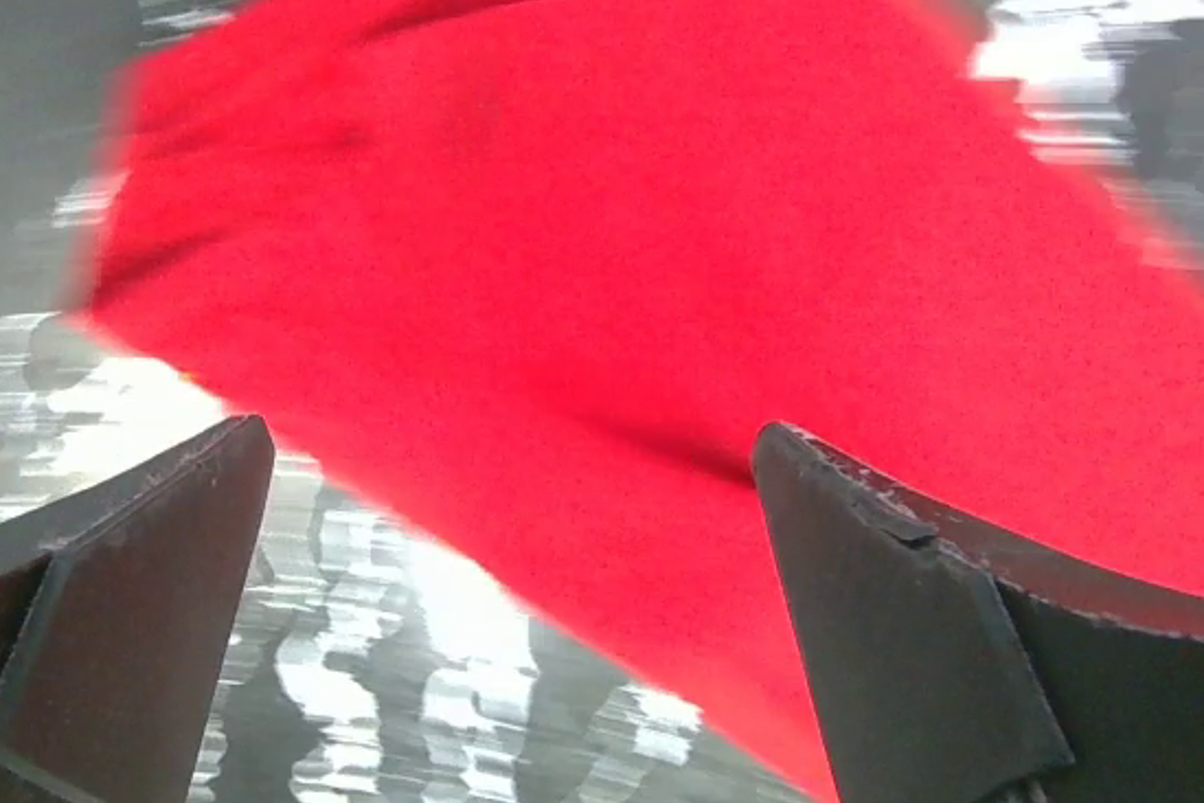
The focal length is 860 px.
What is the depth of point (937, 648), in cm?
8.8
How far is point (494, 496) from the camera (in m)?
0.29
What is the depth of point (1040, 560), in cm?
9.1
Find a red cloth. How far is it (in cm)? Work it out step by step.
Pixel: (586, 200)
Endpoints: (457, 548), (968, 52)
Size in pixels = sqrt((968 - 457)^2 + (548 - 52)^2) = 712 px
Physical size: about 24.0 cm
Distance = focal length * physical size / size in pixels = 860 * 24.0 / 712 = 29.0 cm
